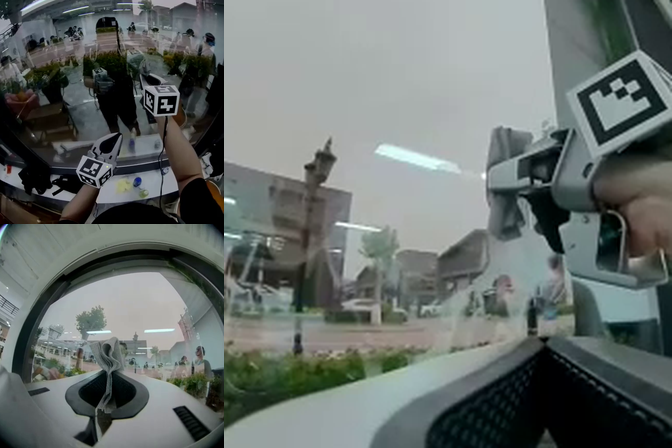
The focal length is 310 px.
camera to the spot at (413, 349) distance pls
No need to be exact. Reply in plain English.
Approximately 525 mm.

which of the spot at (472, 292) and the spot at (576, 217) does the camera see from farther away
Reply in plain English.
My answer is the spot at (472, 292).

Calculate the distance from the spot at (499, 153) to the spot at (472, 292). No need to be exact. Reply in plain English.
Estimated: 352 mm.

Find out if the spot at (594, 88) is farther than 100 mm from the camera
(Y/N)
Y

